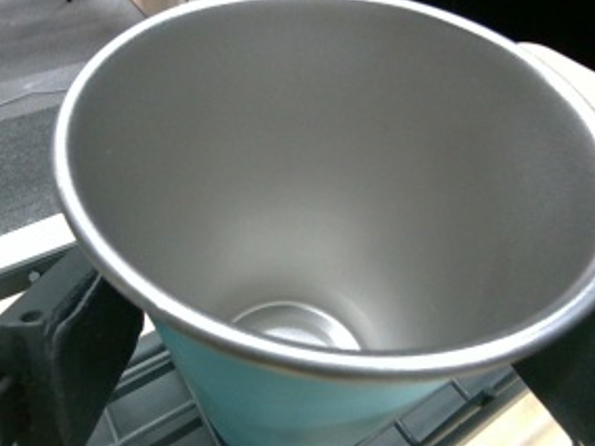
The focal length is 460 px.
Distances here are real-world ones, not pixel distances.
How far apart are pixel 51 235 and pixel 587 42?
0.867 meters

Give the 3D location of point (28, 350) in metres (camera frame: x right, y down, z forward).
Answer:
(-0.038, 0.018, 0.062)

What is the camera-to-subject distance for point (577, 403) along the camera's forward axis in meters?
0.075

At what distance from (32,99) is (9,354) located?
152.3cm

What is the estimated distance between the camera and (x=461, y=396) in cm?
19.3

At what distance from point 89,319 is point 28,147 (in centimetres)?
132.6

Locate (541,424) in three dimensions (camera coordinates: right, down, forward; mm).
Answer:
(109, 90, 208)

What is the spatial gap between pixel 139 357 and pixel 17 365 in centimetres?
11.0

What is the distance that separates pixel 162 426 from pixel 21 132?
52.10 inches

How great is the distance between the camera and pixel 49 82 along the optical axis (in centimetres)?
138.4

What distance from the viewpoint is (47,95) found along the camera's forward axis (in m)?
1.347

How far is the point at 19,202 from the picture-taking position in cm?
105.9

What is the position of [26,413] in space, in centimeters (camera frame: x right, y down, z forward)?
(-4.0, 2.8, 6.5)

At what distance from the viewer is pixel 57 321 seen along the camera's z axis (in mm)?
65

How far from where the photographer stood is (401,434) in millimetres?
181

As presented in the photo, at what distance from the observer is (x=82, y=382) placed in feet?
0.235

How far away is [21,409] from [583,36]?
93.6 cm

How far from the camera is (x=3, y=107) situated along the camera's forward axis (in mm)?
1289
